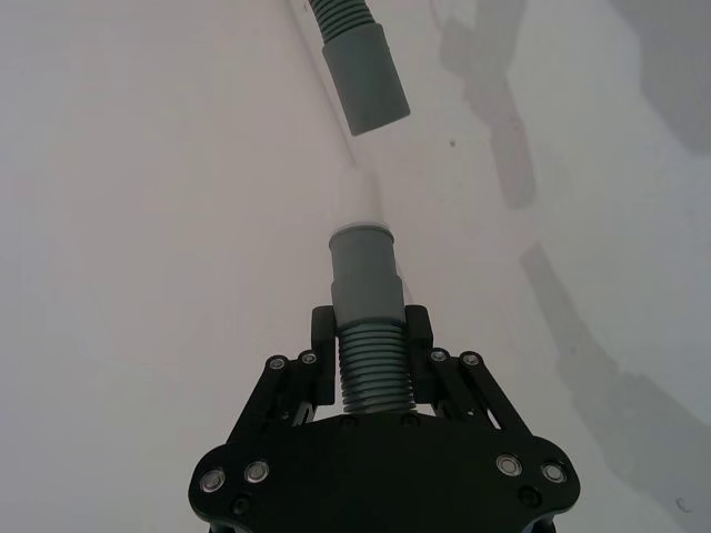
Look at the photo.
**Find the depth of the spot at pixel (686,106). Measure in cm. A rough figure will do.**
15 centimetres

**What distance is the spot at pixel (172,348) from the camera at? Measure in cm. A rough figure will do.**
38 centimetres

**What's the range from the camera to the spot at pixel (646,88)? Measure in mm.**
155 millimetres

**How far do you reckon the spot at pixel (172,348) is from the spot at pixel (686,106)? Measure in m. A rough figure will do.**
0.38 metres

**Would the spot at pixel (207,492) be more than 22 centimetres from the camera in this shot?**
no

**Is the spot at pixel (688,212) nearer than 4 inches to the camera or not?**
no

